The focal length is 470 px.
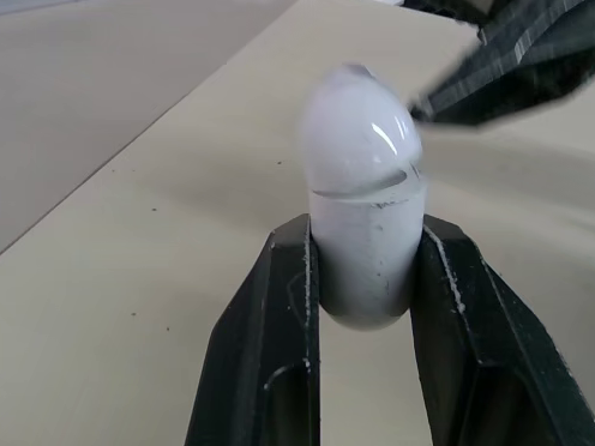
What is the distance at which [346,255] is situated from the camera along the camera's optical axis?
0.257 ft

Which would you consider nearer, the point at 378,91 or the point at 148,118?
the point at 378,91

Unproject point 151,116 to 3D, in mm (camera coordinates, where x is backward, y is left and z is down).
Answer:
(-313, 95, -70)

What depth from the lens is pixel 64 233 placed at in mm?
227

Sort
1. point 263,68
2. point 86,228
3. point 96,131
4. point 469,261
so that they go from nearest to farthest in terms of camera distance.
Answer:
1. point 469,261
2. point 86,228
3. point 96,131
4. point 263,68

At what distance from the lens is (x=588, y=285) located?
0.23 metres

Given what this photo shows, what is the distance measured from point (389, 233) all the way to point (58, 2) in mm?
493

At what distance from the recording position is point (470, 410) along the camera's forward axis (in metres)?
0.06

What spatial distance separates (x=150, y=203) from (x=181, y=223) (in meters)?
0.02

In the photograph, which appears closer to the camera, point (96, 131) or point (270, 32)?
point (96, 131)

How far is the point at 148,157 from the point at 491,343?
251 mm

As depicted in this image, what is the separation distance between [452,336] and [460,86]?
0.153ft

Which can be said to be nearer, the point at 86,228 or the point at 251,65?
the point at 86,228

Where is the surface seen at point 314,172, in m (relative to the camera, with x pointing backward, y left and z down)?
(-0.077, -0.003, -0.008)

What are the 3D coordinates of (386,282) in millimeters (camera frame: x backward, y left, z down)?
(-80, -15, 10)

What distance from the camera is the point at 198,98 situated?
1.110 feet

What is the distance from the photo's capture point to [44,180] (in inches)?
10.02

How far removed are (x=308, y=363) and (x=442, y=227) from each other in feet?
0.12

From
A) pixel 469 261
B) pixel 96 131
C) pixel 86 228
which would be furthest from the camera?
pixel 96 131

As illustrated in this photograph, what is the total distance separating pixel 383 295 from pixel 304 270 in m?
0.02

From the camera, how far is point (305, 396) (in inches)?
2.46

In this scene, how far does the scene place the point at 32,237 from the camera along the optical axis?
0.731ft

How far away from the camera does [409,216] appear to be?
76 mm
